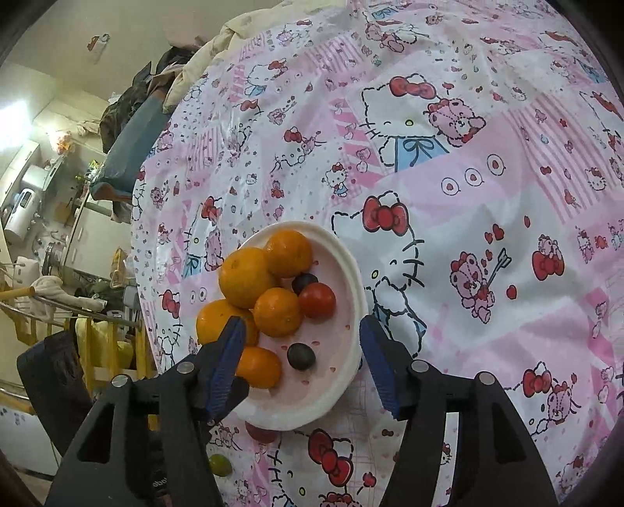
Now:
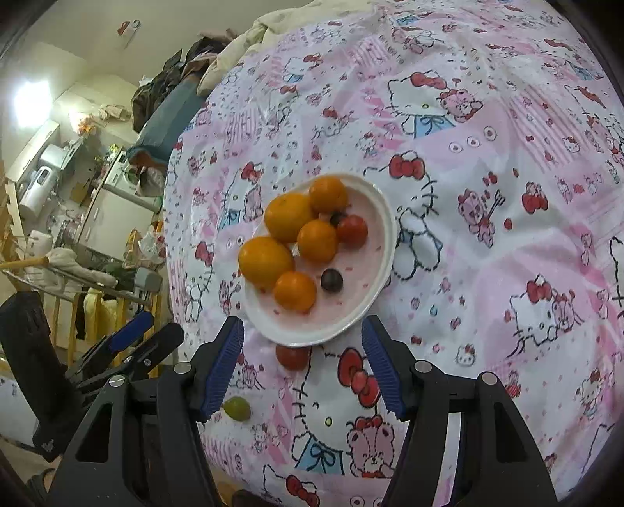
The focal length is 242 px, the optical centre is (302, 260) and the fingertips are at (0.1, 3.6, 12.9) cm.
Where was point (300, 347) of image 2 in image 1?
[267, 429]
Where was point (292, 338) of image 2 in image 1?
[259, 416]
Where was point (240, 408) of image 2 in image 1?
[221, 466]
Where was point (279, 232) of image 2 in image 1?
[235, 299]
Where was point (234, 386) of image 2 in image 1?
[213, 443]
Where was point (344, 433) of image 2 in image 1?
[317, 503]
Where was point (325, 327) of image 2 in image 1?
[292, 409]
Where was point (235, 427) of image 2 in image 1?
[220, 480]
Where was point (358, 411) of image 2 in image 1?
[329, 488]
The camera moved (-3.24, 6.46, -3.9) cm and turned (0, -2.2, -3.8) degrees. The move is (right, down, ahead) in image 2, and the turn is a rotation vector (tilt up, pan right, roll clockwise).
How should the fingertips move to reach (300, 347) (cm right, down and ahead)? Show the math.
Same point in image 1: (267, 429)
Lens distortion: too large to triangulate
Depth ≈ 22.9 cm
Right of the camera ≈ -0.2 cm
Down from the camera ≈ 8.7 cm
Offset = (right, down, depth) - fingertips = (-0.2, 8.7, 22.9) - (0.1, 3.6, 12.9) = (-0.3, 5.1, 10.0) cm
Between the fingers? no
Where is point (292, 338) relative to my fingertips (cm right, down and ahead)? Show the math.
Same point in image 1: (259, 416)
Lens distortion: too large to triangulate
Depth ≈ 22.4 cm
Right of the camera ≈ -0.9 cm
Down from the camera ≈ 7.5 cm
Offset = (right, down, depth) - fingertips = (-0.9, 7.5, 22.4) - (0.1, 3.6, 12.9) = (-1.0, 3.9, 9.5) cm
Between the fingers? no
